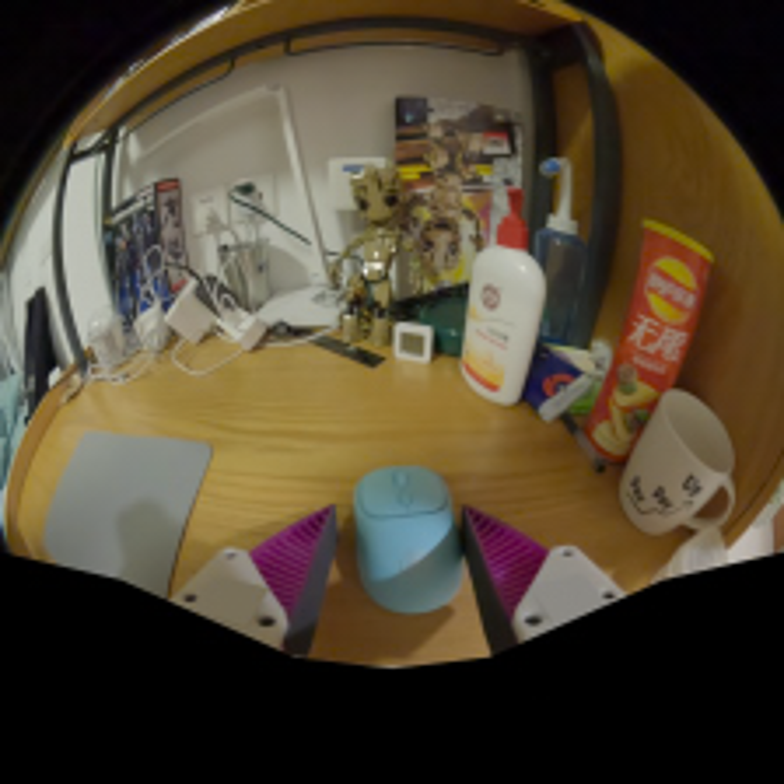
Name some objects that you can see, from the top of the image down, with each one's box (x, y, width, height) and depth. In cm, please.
blue pump bottle: [536, 158, 52, 188]; 30.1 cm
gold figurine: [329, 164, 73, 176]; 32.7 cm
white lotion bottle: [462, 189, 84, 217]; 23.3 cm
white power adapter: [164, 280, 53, 63]; 38.1 cm
white power adapter: [133, 301, 39, 53]; 38.0 cm
white power adapter: [217, 308, 49, 42]; 36.4 cm
small white digital clock: [392, 322, 42, 42]; 34.9 cm
black ruler: [312, 336, 73, 32]; 36.4 cm

